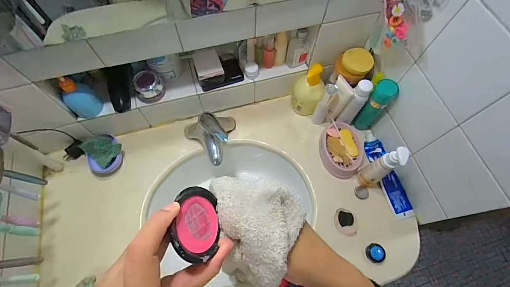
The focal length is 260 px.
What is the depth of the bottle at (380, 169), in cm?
60.1
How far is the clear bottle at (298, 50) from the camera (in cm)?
65.9
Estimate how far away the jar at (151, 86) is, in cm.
64.1
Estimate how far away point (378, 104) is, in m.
0.653
